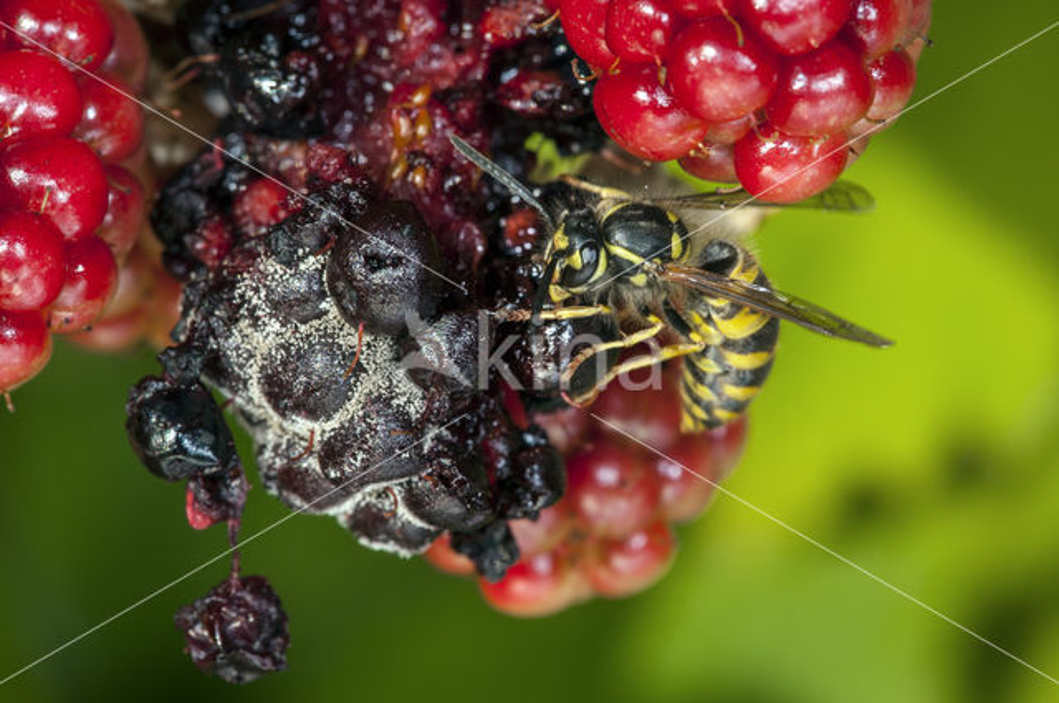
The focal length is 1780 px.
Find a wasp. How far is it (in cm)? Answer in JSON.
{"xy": [670, 288], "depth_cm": 5.5}
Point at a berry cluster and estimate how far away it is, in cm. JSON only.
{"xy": [611, 502], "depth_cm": 5.6}
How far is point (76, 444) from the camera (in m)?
0.064
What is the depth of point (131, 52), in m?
0.050
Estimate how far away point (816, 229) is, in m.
0.069
